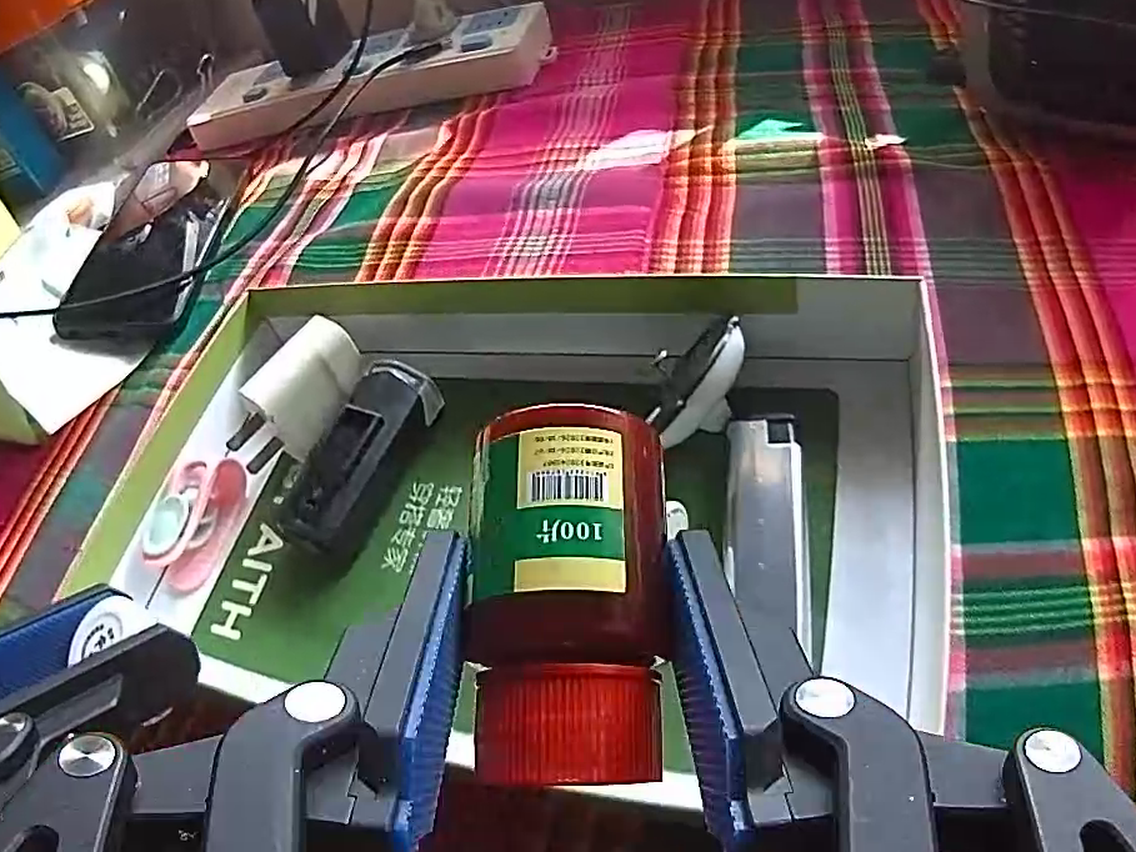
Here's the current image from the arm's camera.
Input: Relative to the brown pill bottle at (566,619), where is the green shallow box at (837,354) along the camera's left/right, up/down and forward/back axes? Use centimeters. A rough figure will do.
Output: 9 to the right, 4 up and 13 forward
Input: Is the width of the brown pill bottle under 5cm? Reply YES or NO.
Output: YES.
